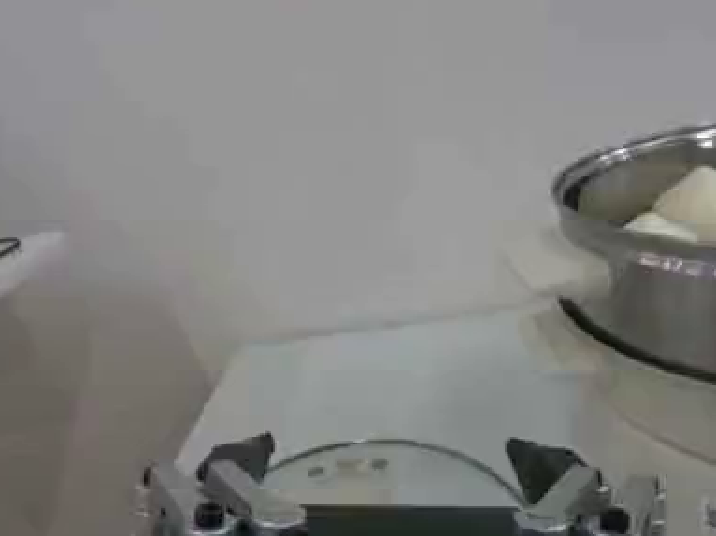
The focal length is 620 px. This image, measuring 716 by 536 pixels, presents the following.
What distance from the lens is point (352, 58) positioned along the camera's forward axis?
688 millimetres

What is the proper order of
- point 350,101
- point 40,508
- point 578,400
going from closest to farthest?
point 578,400 < point 350,101 < point 40,508

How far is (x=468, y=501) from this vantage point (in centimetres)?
46.5

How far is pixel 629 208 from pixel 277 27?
0.42 meters

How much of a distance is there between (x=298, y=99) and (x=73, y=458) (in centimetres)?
66.4

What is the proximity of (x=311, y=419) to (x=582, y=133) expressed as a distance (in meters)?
0.42

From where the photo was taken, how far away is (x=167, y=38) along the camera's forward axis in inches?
28.00

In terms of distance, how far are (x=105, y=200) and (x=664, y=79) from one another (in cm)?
66.7

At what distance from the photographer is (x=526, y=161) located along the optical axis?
697mm

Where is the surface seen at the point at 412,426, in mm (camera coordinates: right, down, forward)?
(51, 150, 573)

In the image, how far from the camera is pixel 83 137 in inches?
30.23

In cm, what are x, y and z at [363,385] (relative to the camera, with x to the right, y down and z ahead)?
(0.6, 12.7, 66.0)

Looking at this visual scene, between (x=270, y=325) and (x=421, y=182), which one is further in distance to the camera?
(x=270, y=325)

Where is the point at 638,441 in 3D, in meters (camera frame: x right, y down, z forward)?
(0.173, 0.107, 0.372)

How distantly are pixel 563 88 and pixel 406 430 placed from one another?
397mm

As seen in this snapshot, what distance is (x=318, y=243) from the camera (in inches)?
30.30

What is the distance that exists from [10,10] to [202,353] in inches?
18.69

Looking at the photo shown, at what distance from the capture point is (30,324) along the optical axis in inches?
34.44

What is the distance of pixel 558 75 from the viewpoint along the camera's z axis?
0.66 m

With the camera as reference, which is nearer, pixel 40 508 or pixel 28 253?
pixel 28 253

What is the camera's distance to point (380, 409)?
0.61m

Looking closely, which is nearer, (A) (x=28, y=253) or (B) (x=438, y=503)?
(B) (x=438, y=503)

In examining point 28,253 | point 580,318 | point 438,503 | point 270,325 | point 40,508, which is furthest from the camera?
point 40,508
